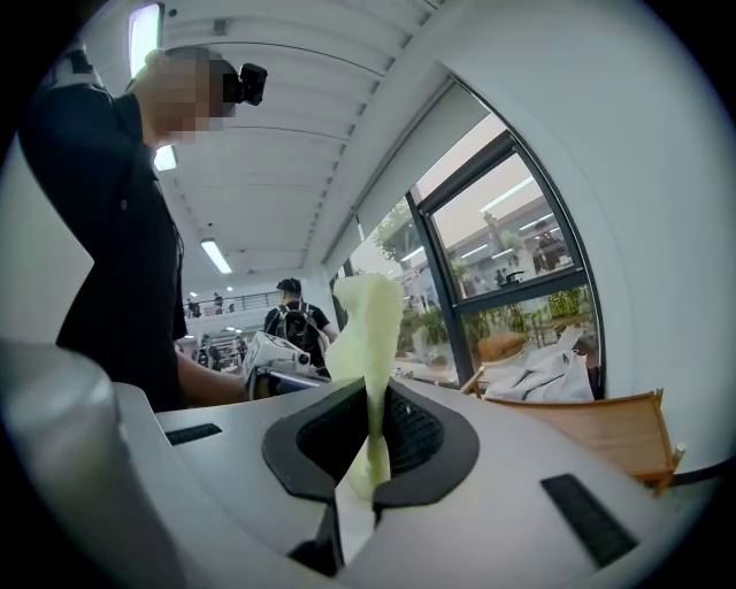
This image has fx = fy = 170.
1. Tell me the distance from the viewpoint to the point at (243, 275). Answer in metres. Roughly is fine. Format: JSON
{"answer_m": 3.6}
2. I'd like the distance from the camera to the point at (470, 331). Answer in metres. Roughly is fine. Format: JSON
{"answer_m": 1.3}
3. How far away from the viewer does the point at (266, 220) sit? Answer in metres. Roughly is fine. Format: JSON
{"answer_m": 2.3}
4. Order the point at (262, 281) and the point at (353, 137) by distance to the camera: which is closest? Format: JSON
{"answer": "point at (353, 137)"}
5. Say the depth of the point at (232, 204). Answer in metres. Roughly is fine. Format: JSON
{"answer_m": 1.7}
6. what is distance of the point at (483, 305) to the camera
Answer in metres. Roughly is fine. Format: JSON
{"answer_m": 1.0}
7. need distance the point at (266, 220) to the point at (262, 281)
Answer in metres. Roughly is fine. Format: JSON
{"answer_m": 2.0}
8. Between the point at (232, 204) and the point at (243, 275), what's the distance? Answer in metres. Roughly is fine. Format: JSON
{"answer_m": 2.4}
